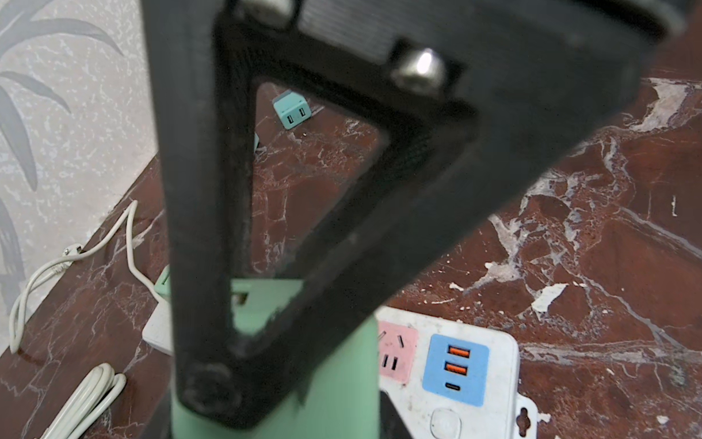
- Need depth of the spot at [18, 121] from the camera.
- Approx. 447 mm.
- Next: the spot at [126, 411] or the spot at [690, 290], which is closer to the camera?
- The spot at [690, 290].
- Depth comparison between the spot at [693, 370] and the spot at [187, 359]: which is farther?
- The spot at [693, 370].
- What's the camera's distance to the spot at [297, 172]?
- Approx. 456 mm.
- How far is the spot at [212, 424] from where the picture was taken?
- Approx. 71 mm.
